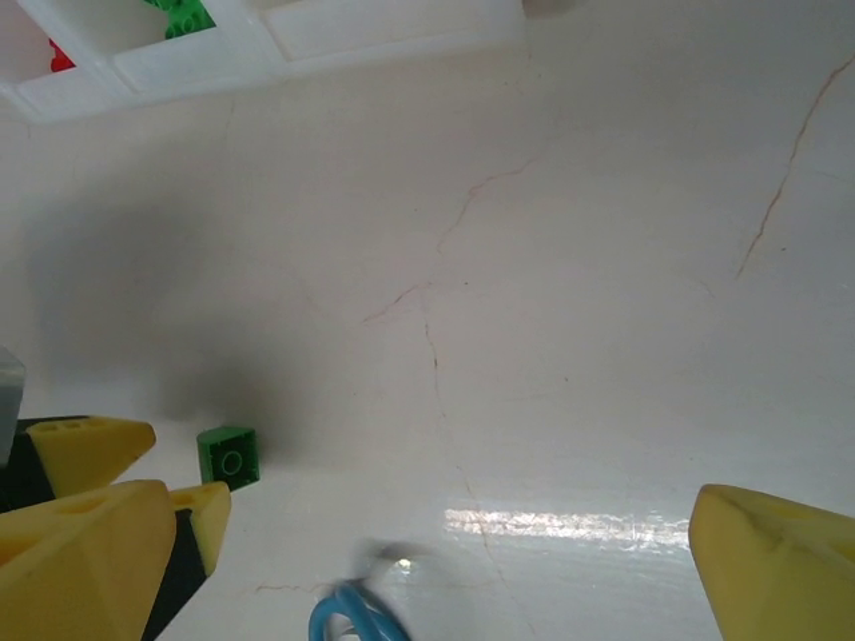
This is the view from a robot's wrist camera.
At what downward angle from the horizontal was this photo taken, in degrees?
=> 57 degrees
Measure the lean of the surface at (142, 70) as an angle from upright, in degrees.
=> 36 degrees
